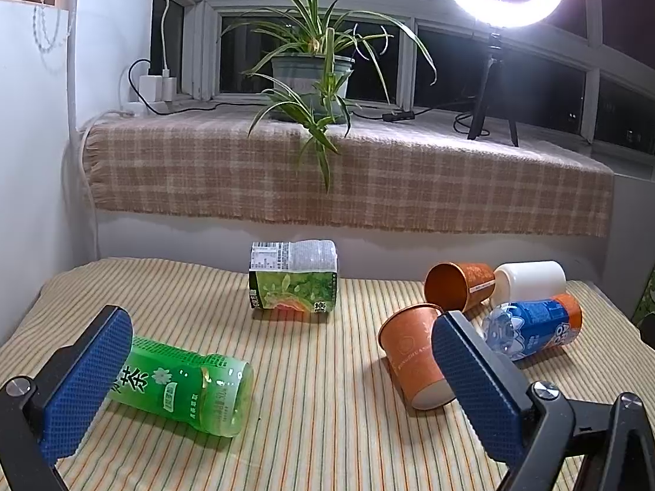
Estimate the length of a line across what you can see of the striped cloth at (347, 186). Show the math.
True size ≈ 13.7 cm
Endpoints: (345, 226), (351, 132)
Apparent size = √((351 - 345)² + (226 - 132)²) = 94 px
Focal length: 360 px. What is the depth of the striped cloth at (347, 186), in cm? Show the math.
Depth = focal length × true size / apparent size = 360 × 13.7 / 94 = 52.5 cm
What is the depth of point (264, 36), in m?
1.181
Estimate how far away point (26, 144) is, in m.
0.411
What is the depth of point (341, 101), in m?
0.447
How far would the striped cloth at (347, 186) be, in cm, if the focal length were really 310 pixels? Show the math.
Depth = focal length × true size / apparent size = 310 × 13.7 / 94 = 45.2 cm
